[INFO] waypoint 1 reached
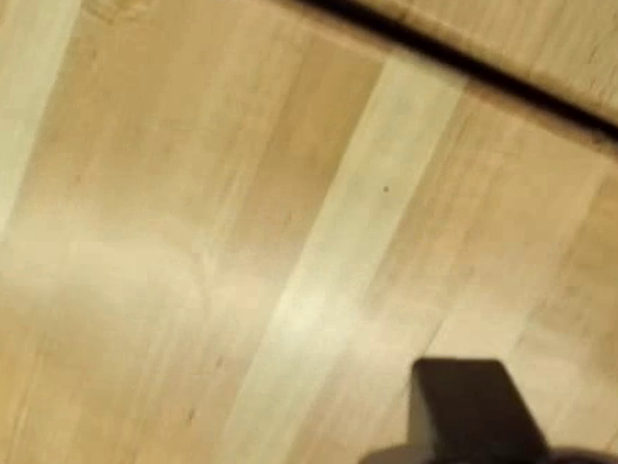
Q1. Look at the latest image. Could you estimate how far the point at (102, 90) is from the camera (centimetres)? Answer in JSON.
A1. {"result_cm": 36.4}

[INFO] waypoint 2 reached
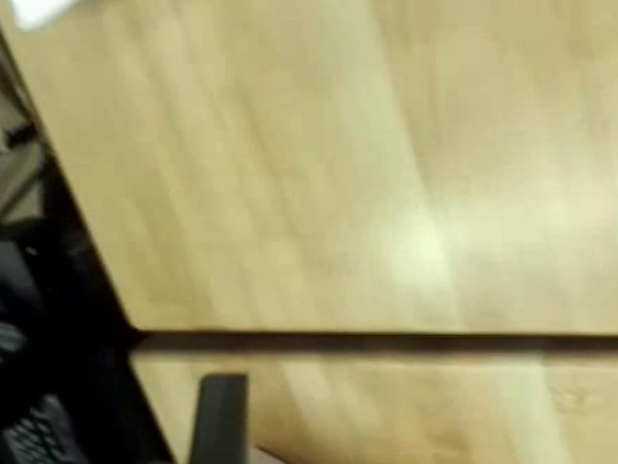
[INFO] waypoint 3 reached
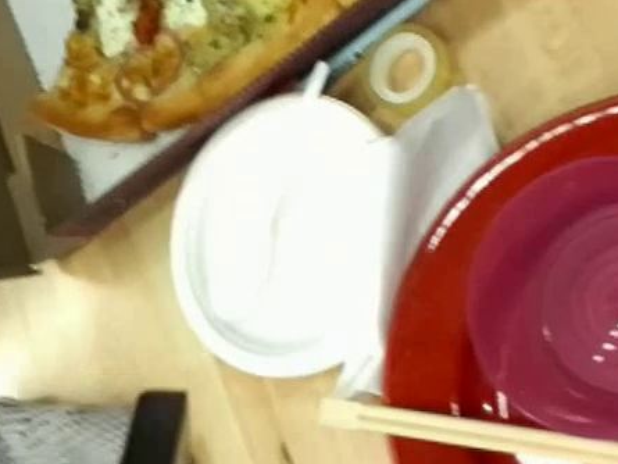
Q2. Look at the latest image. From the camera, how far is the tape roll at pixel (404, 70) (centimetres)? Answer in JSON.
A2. {"result_cm": 53.5}

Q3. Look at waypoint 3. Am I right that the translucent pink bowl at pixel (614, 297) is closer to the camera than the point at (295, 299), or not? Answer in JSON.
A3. {"result": true}

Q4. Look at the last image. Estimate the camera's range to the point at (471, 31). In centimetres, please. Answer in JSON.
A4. {"result_cm": 52.2}

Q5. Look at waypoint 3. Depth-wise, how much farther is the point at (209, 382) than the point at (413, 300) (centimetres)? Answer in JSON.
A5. {"result_cm": 9.3}

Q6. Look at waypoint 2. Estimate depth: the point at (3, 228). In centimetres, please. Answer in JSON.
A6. {"result_cm": 118.6}

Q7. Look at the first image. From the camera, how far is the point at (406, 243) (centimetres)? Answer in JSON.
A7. {"result_cm": 34.9}

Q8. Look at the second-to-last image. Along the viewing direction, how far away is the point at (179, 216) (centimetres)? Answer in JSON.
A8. {"result_cm": 57.3}

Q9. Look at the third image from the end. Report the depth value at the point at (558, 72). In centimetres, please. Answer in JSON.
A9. {"result_cm": 32.9}

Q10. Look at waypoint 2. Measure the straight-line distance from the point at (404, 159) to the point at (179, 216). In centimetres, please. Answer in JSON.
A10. {"result_cm": 15.5}

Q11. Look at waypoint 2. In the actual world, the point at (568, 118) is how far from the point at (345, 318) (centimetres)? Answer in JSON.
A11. {"result_cm": 17.2}

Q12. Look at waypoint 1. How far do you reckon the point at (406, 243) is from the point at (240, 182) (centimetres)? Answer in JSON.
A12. {"result_cm": 6.1}

